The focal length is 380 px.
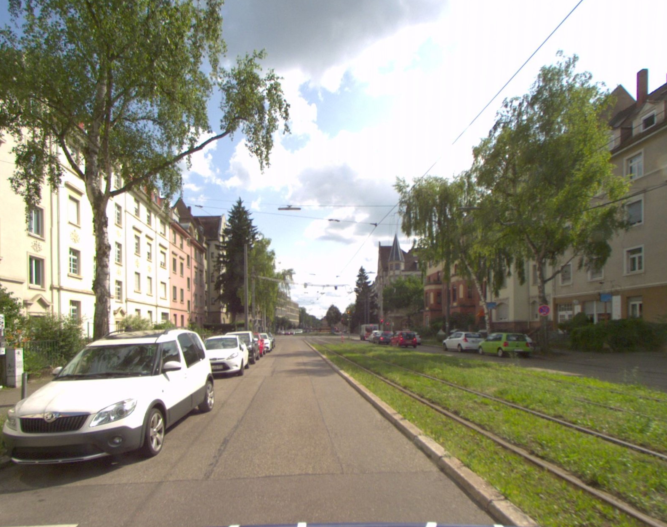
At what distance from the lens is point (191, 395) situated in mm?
5837

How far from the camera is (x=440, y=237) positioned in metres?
29.2

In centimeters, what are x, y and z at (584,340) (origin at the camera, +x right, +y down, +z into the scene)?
(1476, 475, 2370)

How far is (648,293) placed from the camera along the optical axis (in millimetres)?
27130

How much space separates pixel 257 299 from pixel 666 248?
36993 mm

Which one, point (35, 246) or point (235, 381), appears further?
point (35, 246)

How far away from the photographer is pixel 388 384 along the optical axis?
425 inches

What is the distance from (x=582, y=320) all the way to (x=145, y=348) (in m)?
30.5

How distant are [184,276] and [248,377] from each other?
3686 centimetres

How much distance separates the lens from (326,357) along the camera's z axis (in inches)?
814

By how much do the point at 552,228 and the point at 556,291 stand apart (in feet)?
51.3

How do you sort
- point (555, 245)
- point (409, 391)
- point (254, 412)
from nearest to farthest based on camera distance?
point (254, 412) < point (409, 391) < point (555, 245)

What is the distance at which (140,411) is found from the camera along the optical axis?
4.21 meters

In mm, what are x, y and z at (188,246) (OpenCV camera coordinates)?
(-19102, -2114, 49501)

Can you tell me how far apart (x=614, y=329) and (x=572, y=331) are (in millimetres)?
5525

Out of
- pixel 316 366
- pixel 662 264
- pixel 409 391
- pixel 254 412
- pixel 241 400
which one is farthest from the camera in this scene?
pixel 662 264

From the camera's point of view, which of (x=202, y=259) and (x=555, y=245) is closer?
(x=555, y=245)

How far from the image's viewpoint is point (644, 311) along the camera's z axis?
27210mm

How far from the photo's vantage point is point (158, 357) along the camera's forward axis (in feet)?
17.2

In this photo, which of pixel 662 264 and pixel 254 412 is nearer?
pixel 254 412

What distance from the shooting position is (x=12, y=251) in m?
17.6

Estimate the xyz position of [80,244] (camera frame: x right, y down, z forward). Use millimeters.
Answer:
(-16124, -1196, 23548)

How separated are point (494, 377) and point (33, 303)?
21.5 meters
